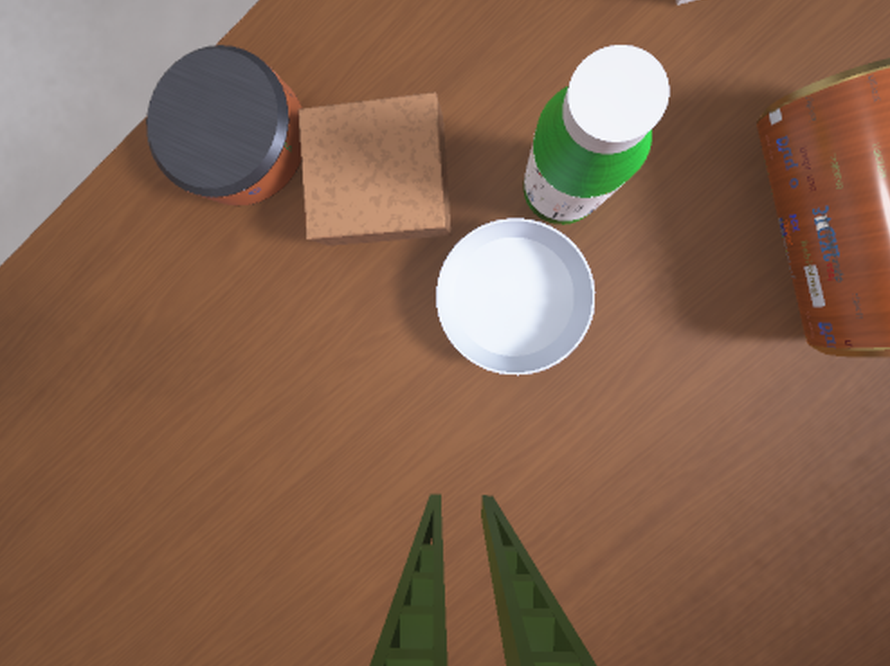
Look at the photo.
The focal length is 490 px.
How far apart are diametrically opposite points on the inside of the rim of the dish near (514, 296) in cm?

~8 centimeters

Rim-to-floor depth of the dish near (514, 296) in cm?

~2 centimeters

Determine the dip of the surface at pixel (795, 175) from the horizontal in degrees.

~74°

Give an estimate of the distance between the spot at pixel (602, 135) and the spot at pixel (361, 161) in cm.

~14 centimeters

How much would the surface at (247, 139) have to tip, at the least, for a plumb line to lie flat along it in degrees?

~90°

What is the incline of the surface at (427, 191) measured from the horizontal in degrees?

~0°

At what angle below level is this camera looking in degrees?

~83°

